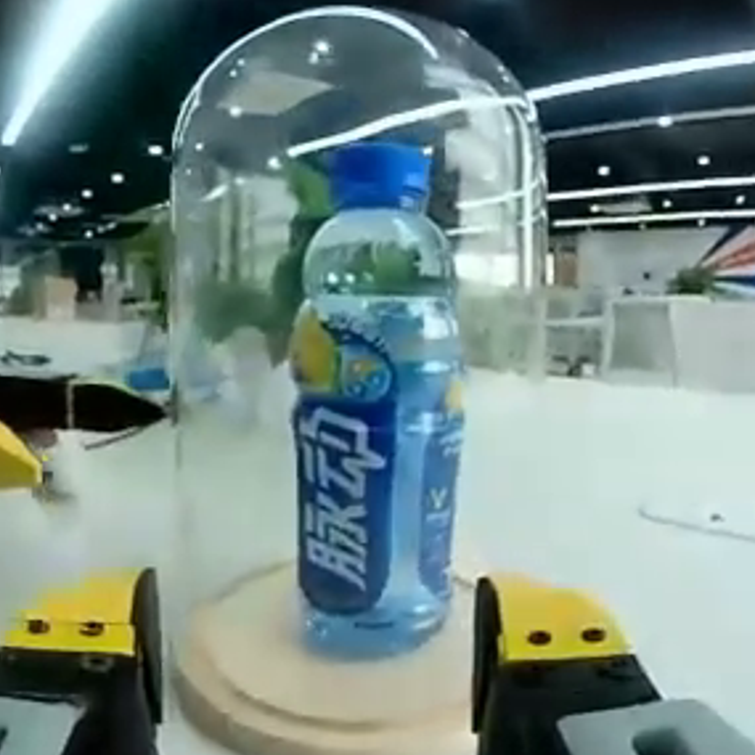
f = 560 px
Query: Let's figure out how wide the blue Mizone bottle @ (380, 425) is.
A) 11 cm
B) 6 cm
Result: B) 6 cm
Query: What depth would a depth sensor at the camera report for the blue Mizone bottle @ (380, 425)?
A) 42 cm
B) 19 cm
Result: B) 19 cm
